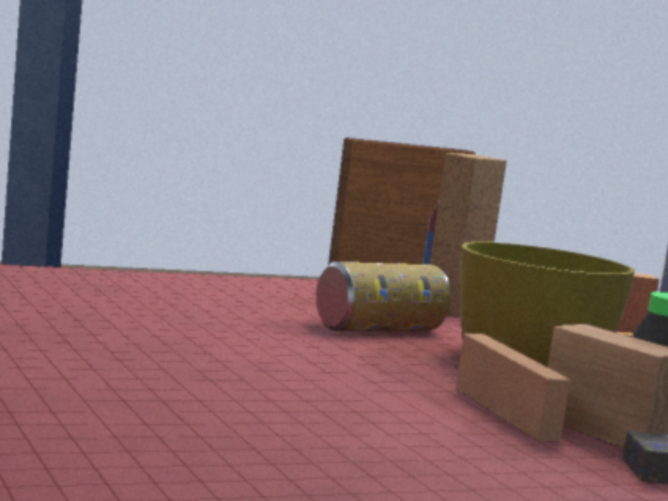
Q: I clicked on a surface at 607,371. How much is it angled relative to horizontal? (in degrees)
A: 90°
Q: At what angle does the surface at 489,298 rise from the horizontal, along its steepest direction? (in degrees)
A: 82°
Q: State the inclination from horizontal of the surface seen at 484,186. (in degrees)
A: 90°
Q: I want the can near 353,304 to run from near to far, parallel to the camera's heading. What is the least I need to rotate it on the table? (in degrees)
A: 57°
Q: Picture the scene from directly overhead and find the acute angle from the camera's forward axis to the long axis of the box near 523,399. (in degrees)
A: 21°
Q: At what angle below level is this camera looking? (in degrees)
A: 8°
